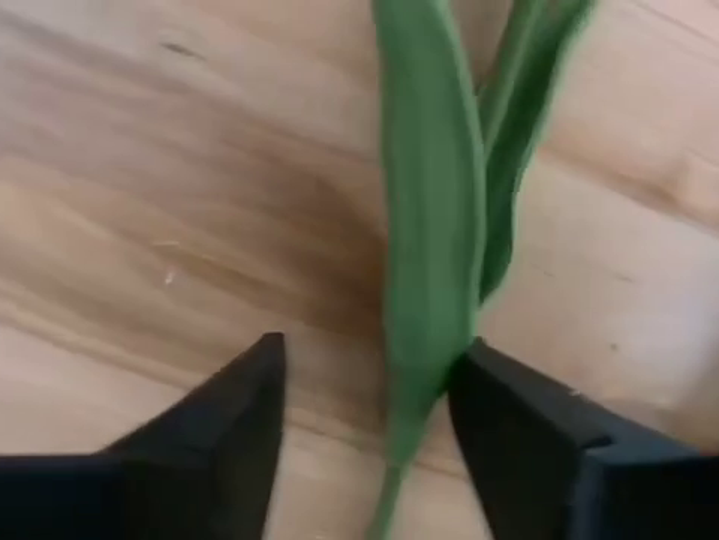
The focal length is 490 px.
Query: How far back from the lens is pixel <187, 222> (centimetres)?
Result: 9.2
Query: What's the camera's distance to pixel <535, 149> (centimetres)?
Result: 9.2
Query: Estimate how far from the lens pixel <51, 47> is. Report lengths in centimetres.
Result: 8.1
Query: Give the depth of pixel <301, 249> relative to the camera. Report lengths in centimetres.
Result: 9.5
Query: Looking at this photo, what's the depth of pixel <508, 105> (centimetres)?
Result: 8.9
Query: Distance between pixel <550, 66> and pixel <187, 222> please
Report lengths in centimetres.
Result: 7.1
